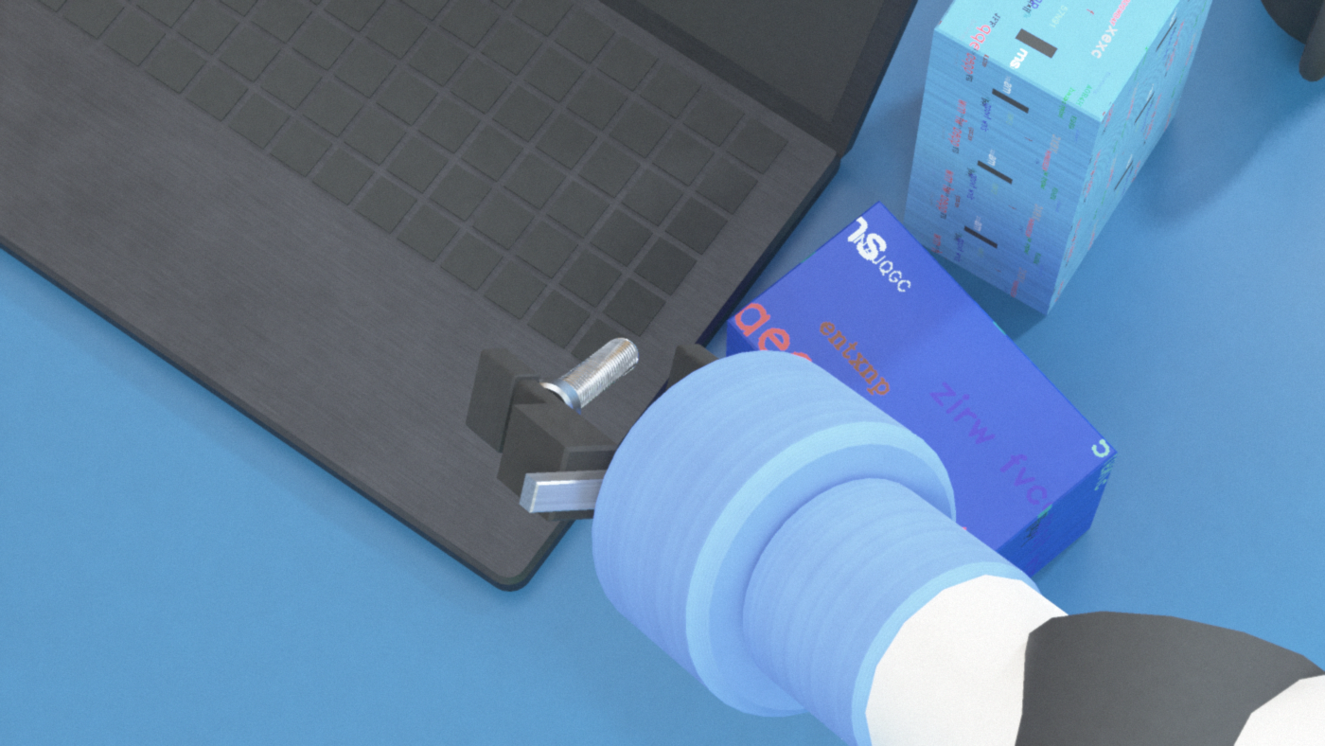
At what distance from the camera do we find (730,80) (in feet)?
3.996

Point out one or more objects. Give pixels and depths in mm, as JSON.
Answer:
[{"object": "box", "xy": [1041, 130], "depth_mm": 1076}]

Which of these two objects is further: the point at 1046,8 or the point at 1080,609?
the point at 1080,609

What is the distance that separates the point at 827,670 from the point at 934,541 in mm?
39

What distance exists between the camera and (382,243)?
1197 millimetres

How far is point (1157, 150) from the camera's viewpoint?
4.010 ft

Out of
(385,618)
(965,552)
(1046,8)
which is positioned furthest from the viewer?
(385,618)

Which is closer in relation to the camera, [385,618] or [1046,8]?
[1046,8]

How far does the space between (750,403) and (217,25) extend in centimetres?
46.8

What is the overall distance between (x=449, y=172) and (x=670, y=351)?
0.104 metres

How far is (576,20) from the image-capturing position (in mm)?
1227

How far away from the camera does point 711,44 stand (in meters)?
1.214

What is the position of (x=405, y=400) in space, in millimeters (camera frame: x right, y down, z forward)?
(-89, 10, 1176)

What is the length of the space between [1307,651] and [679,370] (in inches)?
13.16

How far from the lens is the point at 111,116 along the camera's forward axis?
1215 millimetres

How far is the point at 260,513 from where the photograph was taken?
1.174 m

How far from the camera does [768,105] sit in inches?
47.83

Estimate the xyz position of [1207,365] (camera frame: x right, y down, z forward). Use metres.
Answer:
(0.192, -0.003, 1.193)
